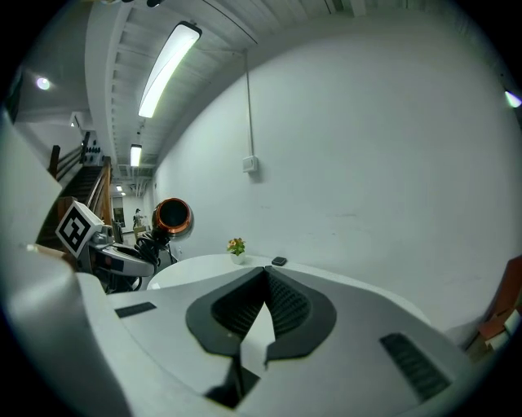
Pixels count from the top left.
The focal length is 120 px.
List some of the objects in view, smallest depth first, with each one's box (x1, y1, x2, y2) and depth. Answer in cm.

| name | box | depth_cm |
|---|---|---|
| small black box | [272, 257, 287, 266] | 63.6 |
| small potted plant | [227, 238, 246, 265] | 66.6 |
| white wall switch box | [242, 156, 258, 173] | 69.3 |

